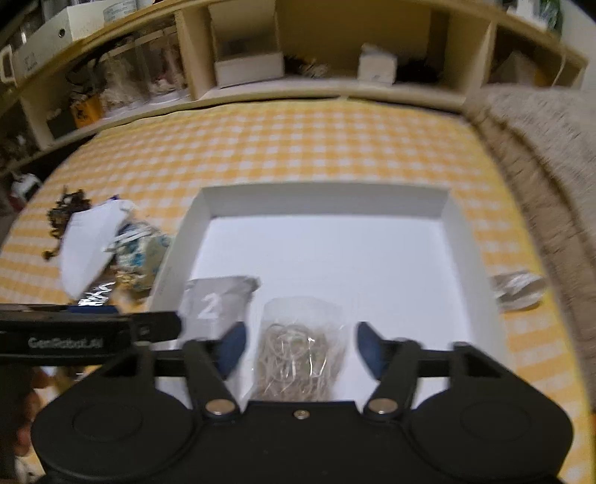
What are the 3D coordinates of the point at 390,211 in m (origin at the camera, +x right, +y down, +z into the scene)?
(0.109, -0.060, 0.336)

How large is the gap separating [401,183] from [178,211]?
307 mm

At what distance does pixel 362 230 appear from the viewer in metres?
0.33

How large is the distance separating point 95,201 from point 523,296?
67.5 centimetres

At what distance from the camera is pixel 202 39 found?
49.5 centimetres

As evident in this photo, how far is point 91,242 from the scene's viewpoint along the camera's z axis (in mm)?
281

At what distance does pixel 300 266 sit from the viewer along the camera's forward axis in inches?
11.90

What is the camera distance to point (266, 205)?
344 mm

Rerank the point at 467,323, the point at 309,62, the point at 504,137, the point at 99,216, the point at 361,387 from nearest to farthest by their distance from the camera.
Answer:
the point at 361,387 → the point at 467,323 → the point at 99,216 → the point at 504,137 → the point at 309,62

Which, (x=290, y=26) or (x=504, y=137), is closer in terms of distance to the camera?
(x=504, y=137)

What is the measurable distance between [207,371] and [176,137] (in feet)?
1.84

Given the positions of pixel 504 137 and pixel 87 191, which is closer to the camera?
pixel 504 137

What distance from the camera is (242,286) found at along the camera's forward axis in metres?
0.27

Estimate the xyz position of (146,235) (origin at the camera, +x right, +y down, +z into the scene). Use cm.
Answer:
(-18.6, -2.7, 28.9)

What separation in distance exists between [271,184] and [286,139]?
7.11 inches

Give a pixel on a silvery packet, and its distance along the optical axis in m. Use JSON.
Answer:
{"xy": [517, 291], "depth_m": 0.254}

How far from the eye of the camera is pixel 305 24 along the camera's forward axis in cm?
57.5

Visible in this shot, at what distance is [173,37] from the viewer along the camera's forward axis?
466 millimetres
